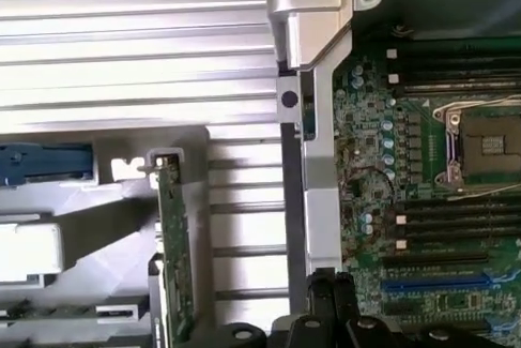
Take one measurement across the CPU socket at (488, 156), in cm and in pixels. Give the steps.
Actual size ≈ 7.2 cm
Opposite edges: (485, 102), (490, 187)
Size in pixels = √((490 − 485)² + (187 − 102)²) = 85 px
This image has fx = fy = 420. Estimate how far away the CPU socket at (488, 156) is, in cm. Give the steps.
Depth = focal length × actual size / size in pixels = 420 × 7.2 / 85 = 35.6 cm
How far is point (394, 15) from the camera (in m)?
0.296
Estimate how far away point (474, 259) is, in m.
0.355
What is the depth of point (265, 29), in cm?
37.0
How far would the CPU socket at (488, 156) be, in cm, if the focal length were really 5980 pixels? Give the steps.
Depth = focal length × actual size / size in pixels = 5980 × 7.2 / 85 = 506.5 cm
